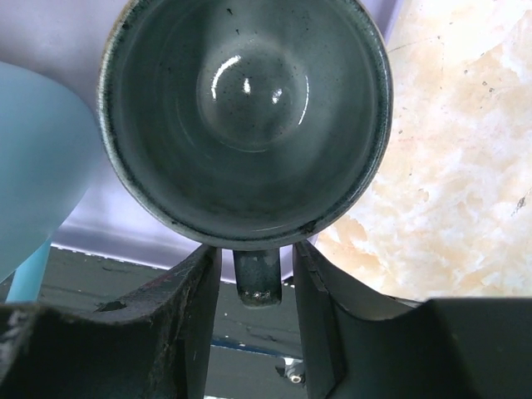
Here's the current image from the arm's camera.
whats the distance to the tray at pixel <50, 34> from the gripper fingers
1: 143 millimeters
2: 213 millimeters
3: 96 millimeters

1

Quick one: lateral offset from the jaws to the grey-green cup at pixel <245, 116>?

left: 4 millimeters

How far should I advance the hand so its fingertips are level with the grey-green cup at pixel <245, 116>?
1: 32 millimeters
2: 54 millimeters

1

